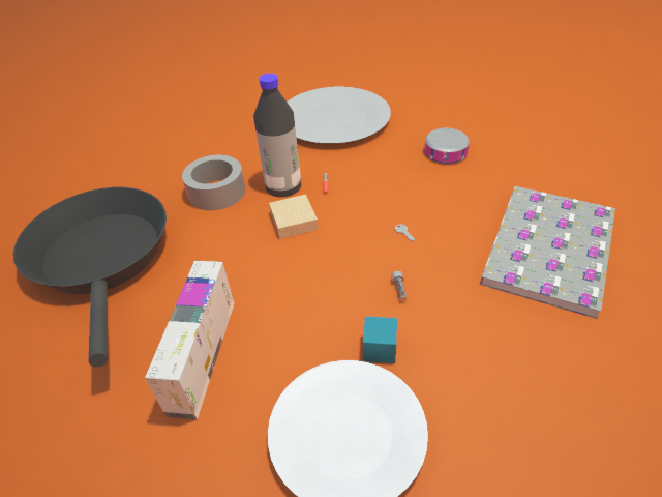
Q1. The bolt at (399, 285) is less than 40 centimetres from camera, true?
A1. No.

Q2. In the actual world, the bolt at (399, 285) is how far from the plate at (348, 432)? Roughly is fine. Write numbers in words.
A2. Twenty-four centimetres.

Q3. Is it the surface at (7, 428) or the surface at (81, 255) that's farther from the camera?
A3. The surface at (81, 255).

Q4. What's the distance to the plate at (348, 432) from the camera position? Roughly is fine. Write numbers in words.
A4. Sixty-one centimetres.

Q5. The box at (191, 342) — depth? Roughly is fine. Write numbers in words.
A5. Sixty centimetres.

Q6. Tell me how far into the scene the block at (380, 340) sits, measured from the camera. Roughly is fine. Write numbers in words.
A6. Sixty-five centimetres.

Q7. I want to know how far the surface at (226, 124) is from the camera. Roughly is fine. Write numbers in words.
A7. One hundred fifteen centimetres.

